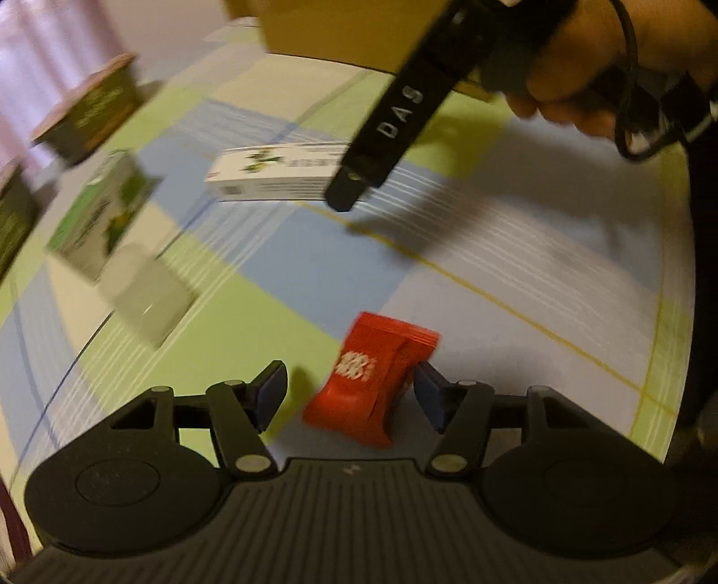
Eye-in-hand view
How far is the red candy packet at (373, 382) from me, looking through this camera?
143 millimetres
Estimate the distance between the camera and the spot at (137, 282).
230 millimetres
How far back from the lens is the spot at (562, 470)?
50 millimetres
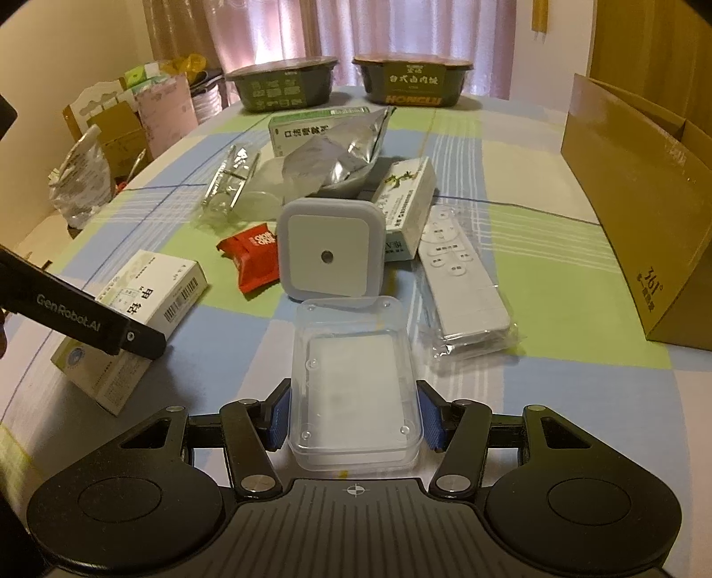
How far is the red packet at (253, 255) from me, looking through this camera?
232 millimetres
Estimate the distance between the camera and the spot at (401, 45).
1141 millimetres
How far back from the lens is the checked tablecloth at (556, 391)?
164 millimetres
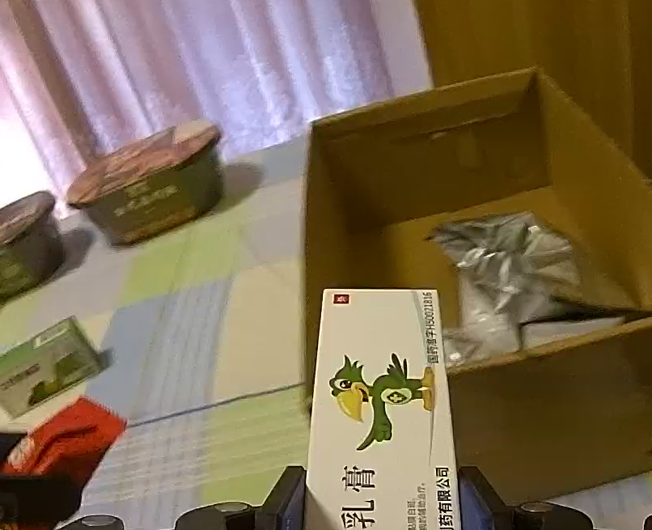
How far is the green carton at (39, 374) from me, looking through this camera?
537 millimetres
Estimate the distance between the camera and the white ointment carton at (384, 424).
145 millimetres
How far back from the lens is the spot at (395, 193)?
578 millimetres
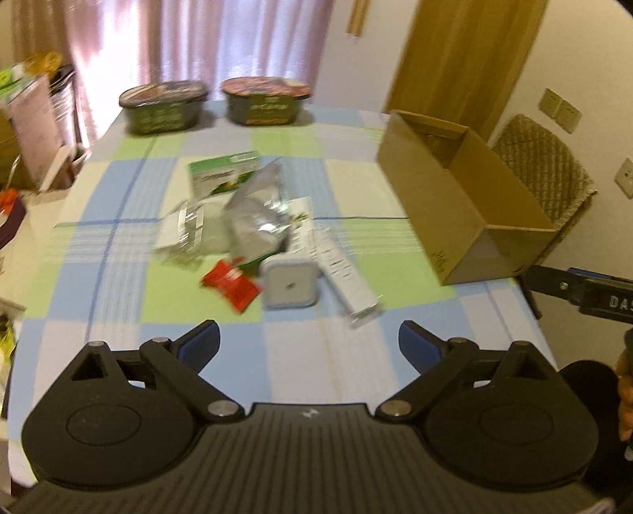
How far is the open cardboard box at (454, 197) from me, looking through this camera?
379 millimetres
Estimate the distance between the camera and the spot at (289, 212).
428 millimetres
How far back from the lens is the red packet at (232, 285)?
344 millimetres
